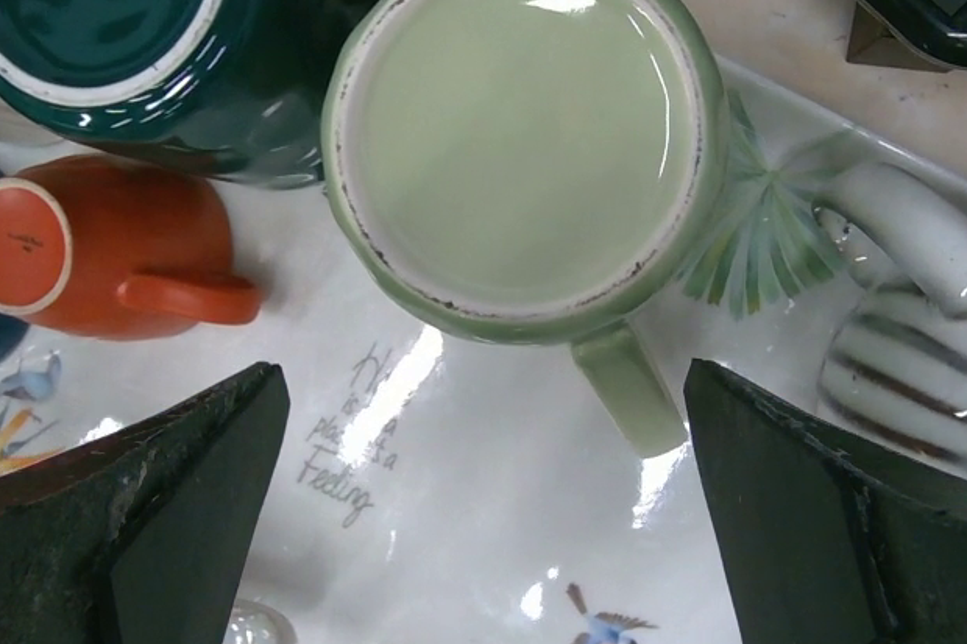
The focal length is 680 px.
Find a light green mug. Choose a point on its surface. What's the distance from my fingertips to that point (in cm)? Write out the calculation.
Where the fingertips would meet: pixel (484, 378), depth ≈ 14.9 cm
Light green mug: pixel (527, 123), depth ≈ 12.8 cm
Forward = object depth - fingertip depth = 12.8 - 14.9 = -2.1 cm
Right of the fingertips ≈ 0.9 cm
Down from the fingertips ≈ -5.1 cm
Distance = sqrt(forward^2 + right^2 + down^2) = sqrt((-2.1)^2 + 0.9^2 + (-5.1)^2) = 5.6 cm
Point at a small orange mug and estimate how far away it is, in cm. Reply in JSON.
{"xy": [95, 234], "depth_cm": 18.7}
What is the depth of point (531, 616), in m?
0.226
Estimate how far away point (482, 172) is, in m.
0.129
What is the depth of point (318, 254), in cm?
22.8
